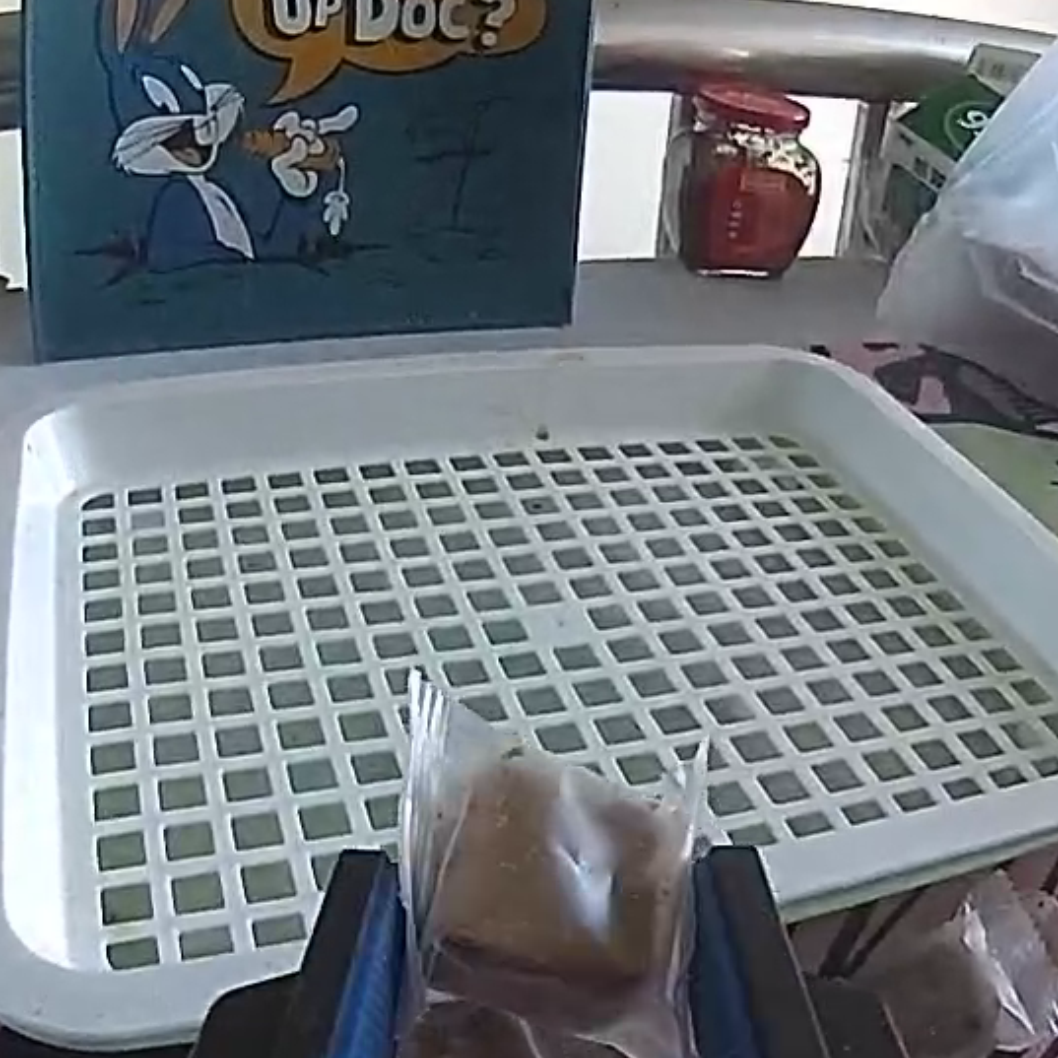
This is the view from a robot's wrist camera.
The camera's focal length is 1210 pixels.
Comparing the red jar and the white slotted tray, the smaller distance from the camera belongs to the white slotted tray.
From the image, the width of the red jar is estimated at 8.0 cm.
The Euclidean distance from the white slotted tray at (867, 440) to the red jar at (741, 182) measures 24.7 cm.
